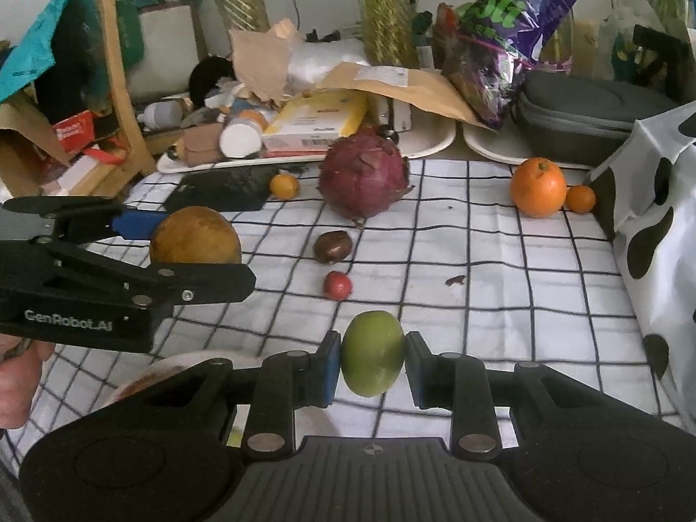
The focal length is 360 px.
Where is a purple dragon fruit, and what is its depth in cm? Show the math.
Position in the image: (363, 175)
Opposite edges: (322, 197), (400, 152)
Apparent size = sqrt((400 - 322)^2 + (197 - 152)^2) = 90 px
Actual size: about 7.8 cm
Distance from the camera = focal length * actual size / apparent size = 360 * 7.8 / 90 = 31.2 cm
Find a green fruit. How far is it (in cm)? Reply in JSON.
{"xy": [372, 353], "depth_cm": 13.6}
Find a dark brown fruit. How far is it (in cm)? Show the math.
Position in the image: (332, 246)
Opposite edges: (313, 250), (352, 244)
Apparent size = sqrt((352 - 313)^2 + (250 - 244)^2) = 39 px
Actual size: about 3.2 cm
Distance from the camera = focal length * actual size / apparent size = 360 * 3.2 / 39 = 29.5 cm
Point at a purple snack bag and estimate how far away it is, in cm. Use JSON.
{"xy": [502, 43], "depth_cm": 33.1}
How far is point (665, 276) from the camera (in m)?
0.193
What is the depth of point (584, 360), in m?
0.201
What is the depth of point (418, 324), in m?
0.244
